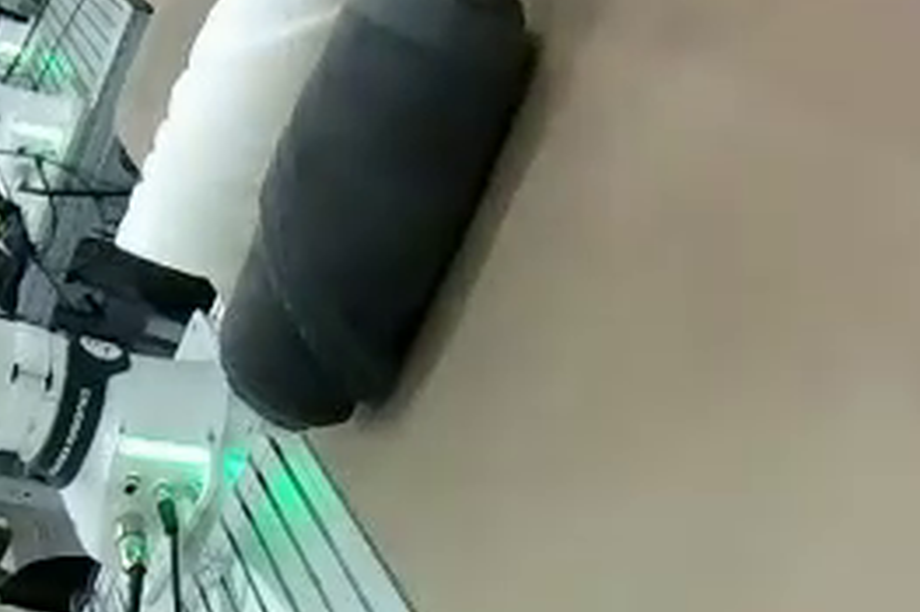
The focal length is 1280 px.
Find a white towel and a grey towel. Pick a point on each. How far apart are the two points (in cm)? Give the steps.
White towel: at (239, 50), depth ~ 63.2 cm
Grey towel: at (376, 180), depth ~ 49.4 cm
Gap across the image ~ 12.9 cm
Depth gap = 63.2 - 49.4 = 13.8 cm
Total distance = sqrt(gap across the image**2 + depth gap**2) = sqrt(12.9**2 + 13.8**2) = 18.9 cm
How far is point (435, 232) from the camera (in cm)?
50.8
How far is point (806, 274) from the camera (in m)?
0.36
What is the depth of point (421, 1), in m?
0.47
